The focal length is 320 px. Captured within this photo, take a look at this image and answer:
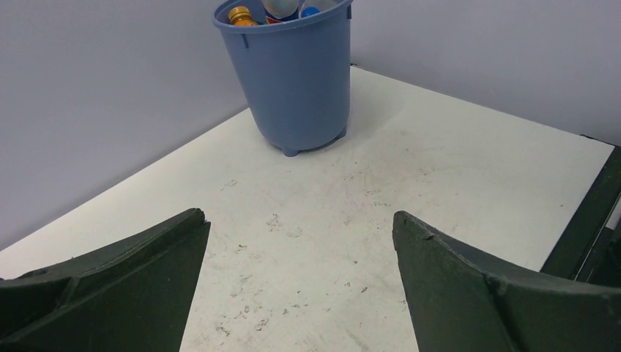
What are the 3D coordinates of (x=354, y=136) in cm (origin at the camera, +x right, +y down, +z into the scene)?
(9.8, -9.5, 68.7)

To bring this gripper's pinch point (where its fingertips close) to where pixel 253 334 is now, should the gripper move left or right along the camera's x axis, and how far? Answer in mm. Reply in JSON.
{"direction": "left", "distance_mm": 68}

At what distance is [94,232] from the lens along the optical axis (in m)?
0.593

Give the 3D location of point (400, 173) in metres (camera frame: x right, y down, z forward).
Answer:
(0.170, -0.012, 0.589)

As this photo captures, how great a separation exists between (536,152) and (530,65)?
0.627ft

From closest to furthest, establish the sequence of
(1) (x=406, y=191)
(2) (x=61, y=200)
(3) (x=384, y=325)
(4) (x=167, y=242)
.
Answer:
(4) (x=167, y=242)
(3) (x=384, y=325)
(1) (x=406, y=191)
(2) (x=61, y=200)

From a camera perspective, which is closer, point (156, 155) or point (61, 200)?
point (61, 200)

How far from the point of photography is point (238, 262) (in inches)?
19.76

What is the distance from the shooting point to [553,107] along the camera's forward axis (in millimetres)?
645

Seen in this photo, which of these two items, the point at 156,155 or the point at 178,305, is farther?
the point at 156,155

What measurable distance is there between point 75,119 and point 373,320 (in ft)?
2.049

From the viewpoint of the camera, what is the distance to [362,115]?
2.423 ft

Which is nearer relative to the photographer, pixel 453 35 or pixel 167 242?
pixel 167 242

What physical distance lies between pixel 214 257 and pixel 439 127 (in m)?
0.515

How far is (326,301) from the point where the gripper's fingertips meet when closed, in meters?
0.326

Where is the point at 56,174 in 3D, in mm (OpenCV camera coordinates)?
(-488, -10, 605)

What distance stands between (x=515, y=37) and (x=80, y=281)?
78.8 centimetres

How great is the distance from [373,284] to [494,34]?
1.893 ft

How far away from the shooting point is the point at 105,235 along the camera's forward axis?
58.3 centimetres

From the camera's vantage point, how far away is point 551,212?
1.598 feet

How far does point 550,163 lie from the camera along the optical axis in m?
0.555

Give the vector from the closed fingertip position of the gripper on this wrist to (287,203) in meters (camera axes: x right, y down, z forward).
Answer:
(-0.034, 0.026, 0.428)

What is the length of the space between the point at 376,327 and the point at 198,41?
64.5cm

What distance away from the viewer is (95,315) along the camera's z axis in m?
0.073

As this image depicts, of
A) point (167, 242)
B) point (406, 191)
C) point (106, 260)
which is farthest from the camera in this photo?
point (406, 191)

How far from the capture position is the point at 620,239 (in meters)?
0.412

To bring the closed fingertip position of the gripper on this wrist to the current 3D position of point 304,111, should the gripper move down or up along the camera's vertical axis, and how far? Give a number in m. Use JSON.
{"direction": "up", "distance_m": 0.140}
